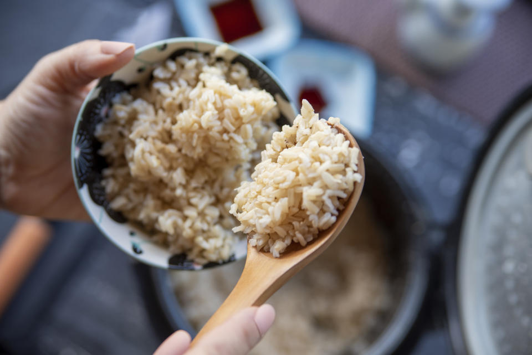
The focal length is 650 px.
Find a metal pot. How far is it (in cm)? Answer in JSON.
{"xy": [397, 246], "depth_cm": 45.8}
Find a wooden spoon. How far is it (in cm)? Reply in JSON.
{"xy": [282, 266], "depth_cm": 30.8}
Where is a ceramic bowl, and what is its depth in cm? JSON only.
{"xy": [96, 162], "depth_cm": 35.0}
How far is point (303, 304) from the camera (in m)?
0.47
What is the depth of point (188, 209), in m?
0.34
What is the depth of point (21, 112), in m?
0.39
